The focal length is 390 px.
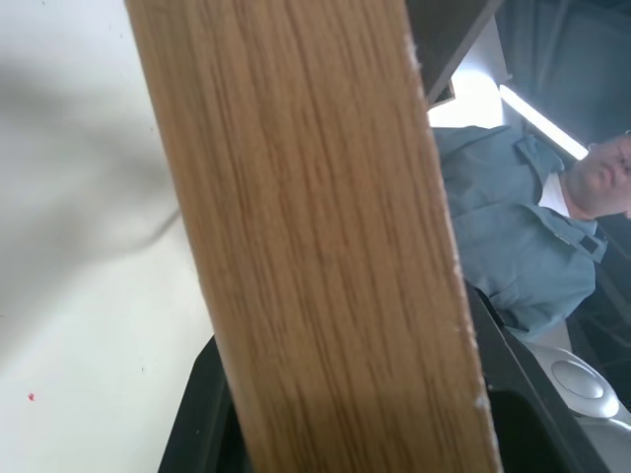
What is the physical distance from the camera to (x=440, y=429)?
57mm

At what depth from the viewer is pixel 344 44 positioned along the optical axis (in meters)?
0.05

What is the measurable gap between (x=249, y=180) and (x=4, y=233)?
0.17 metres

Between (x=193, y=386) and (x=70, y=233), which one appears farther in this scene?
(x=70, y=233)

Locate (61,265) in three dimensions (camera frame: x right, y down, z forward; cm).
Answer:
(-12.8, 1.4, 19.5)

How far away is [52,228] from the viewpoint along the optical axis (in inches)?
7.69

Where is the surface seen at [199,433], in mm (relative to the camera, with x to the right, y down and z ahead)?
(-18, 31, 60)

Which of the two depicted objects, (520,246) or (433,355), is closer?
(433,355)

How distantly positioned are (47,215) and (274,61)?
0.19 m

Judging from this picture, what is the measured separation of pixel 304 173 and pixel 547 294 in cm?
93.4

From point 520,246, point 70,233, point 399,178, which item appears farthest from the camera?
point 520,246

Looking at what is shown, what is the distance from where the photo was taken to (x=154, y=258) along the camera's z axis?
10.35 inches

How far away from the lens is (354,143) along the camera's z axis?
0.181ft

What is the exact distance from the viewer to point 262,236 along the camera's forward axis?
0.185 ft

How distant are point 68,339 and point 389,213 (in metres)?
0.19

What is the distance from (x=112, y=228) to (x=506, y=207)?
31.85 inches

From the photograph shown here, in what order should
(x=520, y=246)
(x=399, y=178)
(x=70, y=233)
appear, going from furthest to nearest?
(x=520, y=246) > (x=70, y=233) > (x=399, y=178)

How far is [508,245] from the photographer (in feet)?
2.71

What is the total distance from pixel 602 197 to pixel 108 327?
98.2cm

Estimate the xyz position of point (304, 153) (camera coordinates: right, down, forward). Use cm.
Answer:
(-0.2, -1.2, 5.6)

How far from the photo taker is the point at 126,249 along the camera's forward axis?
24.0 centimetres

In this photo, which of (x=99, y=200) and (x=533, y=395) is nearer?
(x=533, y=395)

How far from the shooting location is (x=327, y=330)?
0.06 meters
